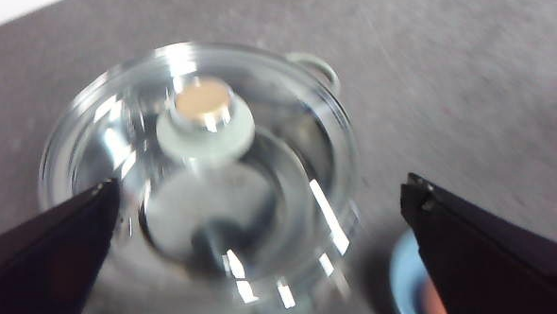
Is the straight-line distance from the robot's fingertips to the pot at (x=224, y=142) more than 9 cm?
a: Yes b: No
a: Yes
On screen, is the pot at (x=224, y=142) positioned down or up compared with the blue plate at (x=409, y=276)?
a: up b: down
a: up
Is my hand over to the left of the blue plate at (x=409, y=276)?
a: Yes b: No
a: Yes
